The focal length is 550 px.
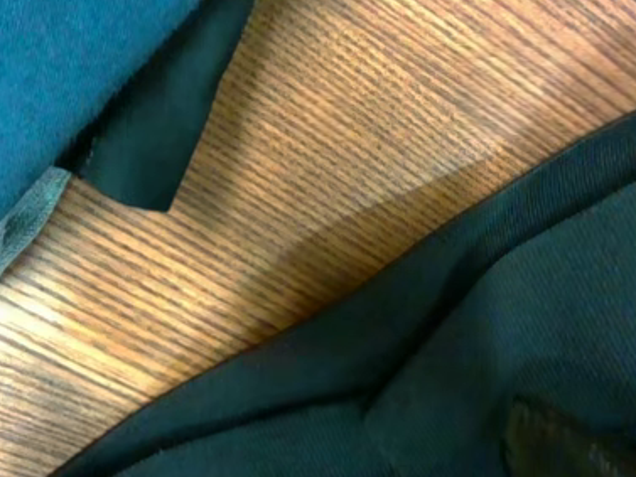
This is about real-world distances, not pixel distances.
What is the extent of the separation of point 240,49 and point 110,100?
0.05 metres

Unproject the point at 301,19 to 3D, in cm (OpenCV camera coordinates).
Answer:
(-0.4, -4.6, 11.5)

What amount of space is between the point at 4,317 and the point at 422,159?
4.02 inches

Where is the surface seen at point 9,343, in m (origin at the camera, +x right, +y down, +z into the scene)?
(-0.069, 0.024, 0.115)

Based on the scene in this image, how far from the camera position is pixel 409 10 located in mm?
122

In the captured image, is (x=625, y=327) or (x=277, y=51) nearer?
(x=277, y=51)

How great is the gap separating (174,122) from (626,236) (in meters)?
0.11

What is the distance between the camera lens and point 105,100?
71mm

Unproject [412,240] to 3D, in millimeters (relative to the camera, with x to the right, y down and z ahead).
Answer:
(22, 0, 138)

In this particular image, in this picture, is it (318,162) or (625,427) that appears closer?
(318,162)

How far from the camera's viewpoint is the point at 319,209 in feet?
0.42

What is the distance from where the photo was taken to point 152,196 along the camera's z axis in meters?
0.09

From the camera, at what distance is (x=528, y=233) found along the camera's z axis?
140 mm

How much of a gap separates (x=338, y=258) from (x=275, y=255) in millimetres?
15

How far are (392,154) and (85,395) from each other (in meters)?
0.09

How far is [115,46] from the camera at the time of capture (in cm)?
6.7

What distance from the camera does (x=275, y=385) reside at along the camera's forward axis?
133 mm

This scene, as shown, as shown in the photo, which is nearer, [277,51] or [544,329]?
[277,51]

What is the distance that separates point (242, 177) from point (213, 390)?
5.2 cm

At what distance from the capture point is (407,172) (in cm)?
13.3

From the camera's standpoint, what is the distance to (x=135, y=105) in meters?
0.08
